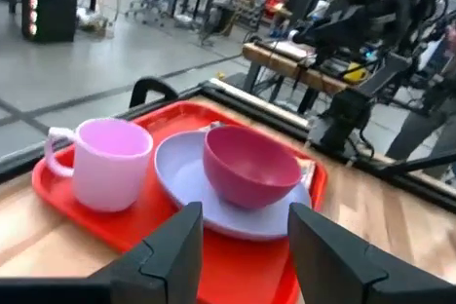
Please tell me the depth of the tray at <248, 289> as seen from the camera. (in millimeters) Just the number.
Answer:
357
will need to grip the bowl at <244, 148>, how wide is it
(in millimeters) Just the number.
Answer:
125
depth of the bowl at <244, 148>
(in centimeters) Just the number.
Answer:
51.6
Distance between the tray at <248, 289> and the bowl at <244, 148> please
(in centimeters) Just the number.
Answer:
23.1
